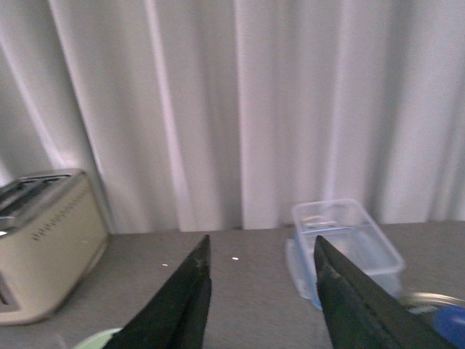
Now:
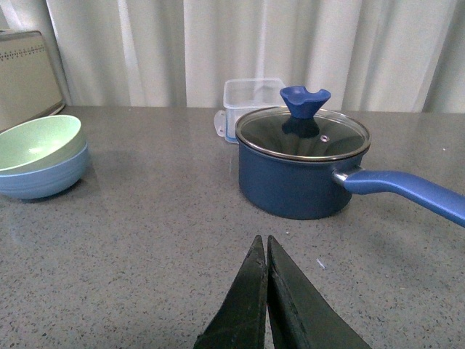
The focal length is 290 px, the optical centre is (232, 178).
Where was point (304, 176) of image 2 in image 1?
out of view
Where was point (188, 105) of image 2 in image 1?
[246, 227]
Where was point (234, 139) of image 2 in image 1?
hidden
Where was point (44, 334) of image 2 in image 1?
out of view
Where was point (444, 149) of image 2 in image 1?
out of view
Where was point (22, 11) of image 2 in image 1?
[65, 152]
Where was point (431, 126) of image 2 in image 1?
out of view
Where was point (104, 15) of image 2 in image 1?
[151, 145]
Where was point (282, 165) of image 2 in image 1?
out of view
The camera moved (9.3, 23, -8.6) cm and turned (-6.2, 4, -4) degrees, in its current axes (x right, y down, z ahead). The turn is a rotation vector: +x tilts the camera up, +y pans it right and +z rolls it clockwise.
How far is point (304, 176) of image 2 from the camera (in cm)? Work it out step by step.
In image 1: out of view, so can't triangulate
Depth ~ 31.9 cm
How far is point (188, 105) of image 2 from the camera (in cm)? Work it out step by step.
In image 1: (246, 227)
Lens distortion: small
Corrected for the turn = (246, 227) rotated by (6.2, -4, 4) degrees = (223, 195)
Shift in y = 195 - 105 = 90 px
Pixels from centre = 195 - 178 = 17 px
Depth = (focal length * move down - pixels from centre * move ahead) / shift = (290 * 23 - 17 * (-8.6)) / 90 = (6670 - (-146.2)) / 90 = 6816.2 / 90 = 75.7 cm
